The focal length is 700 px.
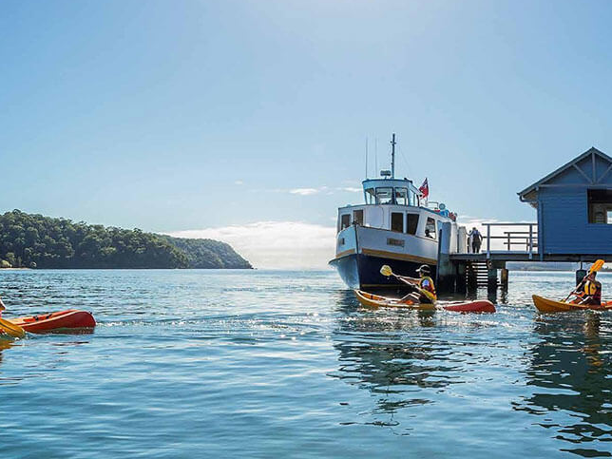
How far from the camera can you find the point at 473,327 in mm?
18992

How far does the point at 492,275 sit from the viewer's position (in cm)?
3763

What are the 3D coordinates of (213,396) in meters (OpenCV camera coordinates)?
(-1.28, 2.30, 9.57)

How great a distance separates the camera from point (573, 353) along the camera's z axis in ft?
46.5

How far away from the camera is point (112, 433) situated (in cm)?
747

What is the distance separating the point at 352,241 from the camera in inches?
1455

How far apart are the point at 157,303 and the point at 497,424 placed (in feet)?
78.7

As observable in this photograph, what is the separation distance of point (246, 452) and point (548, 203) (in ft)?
96.4

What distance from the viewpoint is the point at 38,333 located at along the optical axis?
16540mm

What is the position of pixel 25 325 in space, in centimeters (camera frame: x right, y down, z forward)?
(-673, 230, 1638)

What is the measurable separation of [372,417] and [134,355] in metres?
6.41

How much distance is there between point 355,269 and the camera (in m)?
36.6

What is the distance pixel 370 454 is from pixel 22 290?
4340 centimetres

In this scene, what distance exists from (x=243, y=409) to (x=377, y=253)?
2745 centimetres

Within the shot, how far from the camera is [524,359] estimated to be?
13344 millimetres

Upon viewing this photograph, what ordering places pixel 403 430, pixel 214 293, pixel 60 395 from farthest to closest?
pixel 214 293, pixel 60 395, pixel 403 430

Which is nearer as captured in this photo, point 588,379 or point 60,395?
point 60,395

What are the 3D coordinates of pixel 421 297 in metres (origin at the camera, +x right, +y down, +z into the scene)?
(3.54, 2.11, 21.85)

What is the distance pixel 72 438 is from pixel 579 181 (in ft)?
99.2

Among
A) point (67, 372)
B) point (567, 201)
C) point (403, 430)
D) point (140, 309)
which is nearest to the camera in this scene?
point (403, 430)

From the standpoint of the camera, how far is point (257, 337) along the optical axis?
16.7m

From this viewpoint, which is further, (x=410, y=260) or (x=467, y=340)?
(x=410, y=260)

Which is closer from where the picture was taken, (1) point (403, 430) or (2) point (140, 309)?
(1) point (403, 430)
